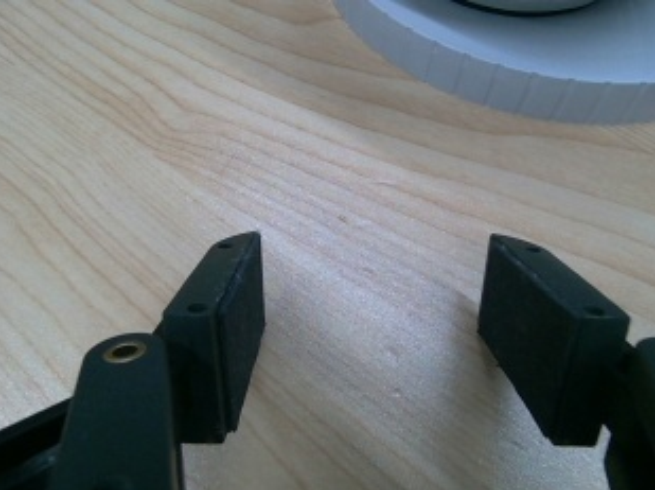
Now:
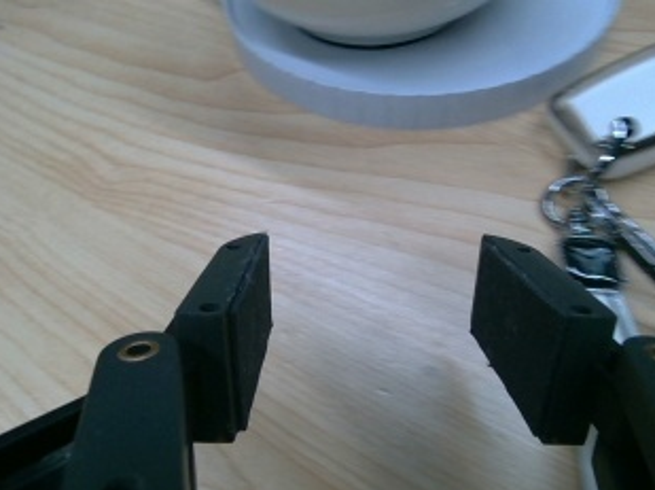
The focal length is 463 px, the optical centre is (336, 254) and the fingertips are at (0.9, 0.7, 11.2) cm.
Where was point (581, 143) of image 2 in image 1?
out of view
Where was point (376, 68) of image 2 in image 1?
[519, 40]
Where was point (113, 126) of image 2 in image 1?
[182, 62]
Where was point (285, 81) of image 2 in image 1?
[399, 38]
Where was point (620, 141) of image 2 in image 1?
out of view
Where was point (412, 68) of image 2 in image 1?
[560, 46]
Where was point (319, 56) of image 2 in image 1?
[447, 15]
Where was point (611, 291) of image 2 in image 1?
out of view
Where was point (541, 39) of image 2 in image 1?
out of view
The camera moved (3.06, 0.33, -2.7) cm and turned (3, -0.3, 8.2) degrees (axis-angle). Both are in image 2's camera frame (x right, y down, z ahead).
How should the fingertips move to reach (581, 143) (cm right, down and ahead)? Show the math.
Same point in image 1: out of view, so can't triangulate
Depth ≈ 14.7 cm
Right of the camera = (x − centre x) × depth ÷ focal length = (581 − 336) × 14.7 ÷ 463 = 7.8 cm
Down from the camera = (y − centre y) × depth ÷ focal length = (143 − 254) × 14.7 ÷ 463 = -3.5 cm
From the fingertips = (right, down, depth) − fingertips = (7.8, -3.5, 14.7) − (0.9, 0.7, 11.2) = (6.9, -4.2, 3.5) cm
Would the fingertips close on that exact spot? no
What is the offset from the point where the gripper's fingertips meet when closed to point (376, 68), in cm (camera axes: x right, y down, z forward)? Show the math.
Same point in image 1: (519, 40)
Lens distortion: small
With the camera's turn undone = (519, 40) rotated by (-3, 0.3, -8.2) degrees = (487, 45)
Disparity in x = 487 − 376 = 111 px
Pixels from centre = 487 − 336 = 151 px
Depth = (focal length × move right − pixels from centre × move ahead) ÷ disparity = (463 × 3.06 − 151 × (-2.7)) ÷ 111 = (1416.78 − (-407.7)) ÷ 111 = 1824.48 ÷ 111 = 16.4 cm
Right of the camera = (x − centre x) × depth ÷ focal length = (376 − 336) × 16.4 ÷ 463 = 1.4 cm
Down from the camera = (y − centre y) × depth ÷ focal length = (68 − 254) × 16.4 ÷ 463 = -6.6 cm
From the fingertips = (right, down, depth) − fingertips = (1.4, -6.6, 16.4) − (0.9, 0.7, 11.2) = (0.5, -7.3, 5.2) cm
Would the fingertips close on that exact spot? no
